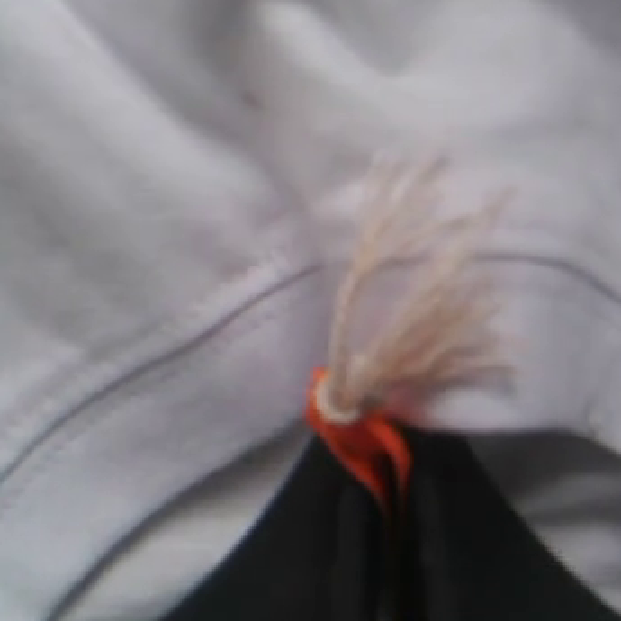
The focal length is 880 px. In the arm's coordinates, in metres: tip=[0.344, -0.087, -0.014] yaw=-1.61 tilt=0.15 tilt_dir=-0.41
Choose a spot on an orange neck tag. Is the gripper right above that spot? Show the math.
Orange neck tag: pixel (359, 441)
Where the gripper would land: (390, 441)
Error right in the image ≈ -0.004 m
Error up in the image ≈ 0.011 m
Image right, in the arm's axes = (cos(yaw), sin(yaw)) = (cos(-1.61), sin(-1.61)) = (-0.039, -0.999)
Image up, in the arm's axes = (-sin(yaw), cos(yaw)) = (0.999, -0.039)
Move = error right · image right + error up · image up = -0.004 · (-0.039, -0.999) + 0.011 · (0.999, -0.039) = (0.011, 0.004) m
Target = tip + move = (0.344, -0.087) + (0.011, 0.004) = (0.355, -0.083) m
Length of the move = √(0.011² + 0.004²) = 0.012 m
Lined up (within 0.02 m)? 0.012 < 0.02, so yes
